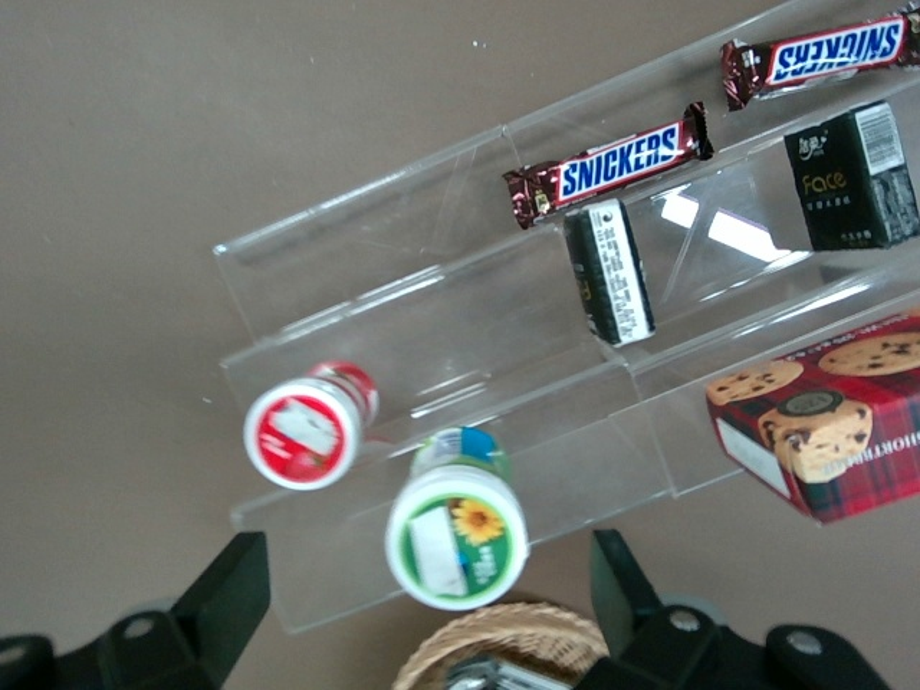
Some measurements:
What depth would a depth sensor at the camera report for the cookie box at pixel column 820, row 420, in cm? 21.0 cm.
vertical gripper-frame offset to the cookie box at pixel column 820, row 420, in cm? Up by 1.7 cm.
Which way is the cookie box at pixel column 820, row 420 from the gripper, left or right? Right.
